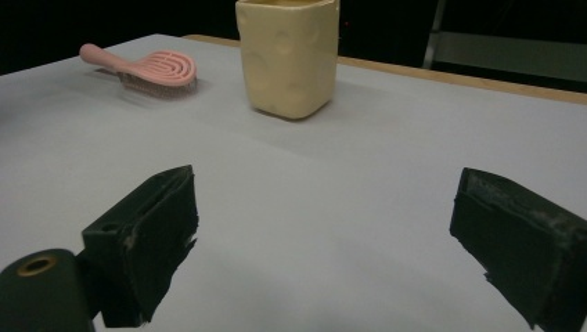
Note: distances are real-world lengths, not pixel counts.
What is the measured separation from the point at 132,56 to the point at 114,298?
576 millimetres

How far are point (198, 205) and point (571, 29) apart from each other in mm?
1810

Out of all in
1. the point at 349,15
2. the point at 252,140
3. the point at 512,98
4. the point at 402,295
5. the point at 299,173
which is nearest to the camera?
the point at 402,295

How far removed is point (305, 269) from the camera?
0.178m

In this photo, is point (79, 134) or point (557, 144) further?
point (79, 134)

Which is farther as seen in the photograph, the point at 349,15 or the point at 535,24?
the point at 349,15

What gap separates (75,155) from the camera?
0.926 feet

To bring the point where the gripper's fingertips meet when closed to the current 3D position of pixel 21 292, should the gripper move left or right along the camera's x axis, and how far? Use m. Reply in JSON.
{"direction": "left", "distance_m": 0.055}

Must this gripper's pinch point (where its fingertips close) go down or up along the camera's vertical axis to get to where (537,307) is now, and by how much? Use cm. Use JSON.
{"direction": "down", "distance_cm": 2.4}

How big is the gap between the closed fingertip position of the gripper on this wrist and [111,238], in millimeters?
71

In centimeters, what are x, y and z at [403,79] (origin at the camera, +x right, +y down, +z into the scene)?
(15.1, -11.8, 41.1)

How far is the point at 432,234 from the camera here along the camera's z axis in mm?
196

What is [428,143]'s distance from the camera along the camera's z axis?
0.921 feet

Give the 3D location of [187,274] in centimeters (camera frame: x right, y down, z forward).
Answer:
(-6.3, 6.5, 17.8)

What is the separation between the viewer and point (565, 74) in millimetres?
1361

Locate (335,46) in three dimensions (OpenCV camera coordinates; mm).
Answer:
(44, -124, 313)

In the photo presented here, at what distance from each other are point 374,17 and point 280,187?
5.855 feet

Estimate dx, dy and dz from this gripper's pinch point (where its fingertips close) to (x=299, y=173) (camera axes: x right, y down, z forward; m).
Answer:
(-0.003, 0.000, 0.139)

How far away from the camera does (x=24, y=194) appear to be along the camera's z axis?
0.240m

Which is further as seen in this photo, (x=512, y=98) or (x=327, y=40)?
(x=512, y=98)

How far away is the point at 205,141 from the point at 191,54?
0.302m

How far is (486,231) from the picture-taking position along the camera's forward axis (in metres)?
0.076

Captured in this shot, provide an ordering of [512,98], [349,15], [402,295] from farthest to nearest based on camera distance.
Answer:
[349,15] → [512,98] → [402,295]

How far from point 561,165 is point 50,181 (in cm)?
42.7

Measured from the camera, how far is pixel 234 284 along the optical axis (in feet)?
0.563

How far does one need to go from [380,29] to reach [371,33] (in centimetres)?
8.7

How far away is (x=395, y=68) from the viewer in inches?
19.49
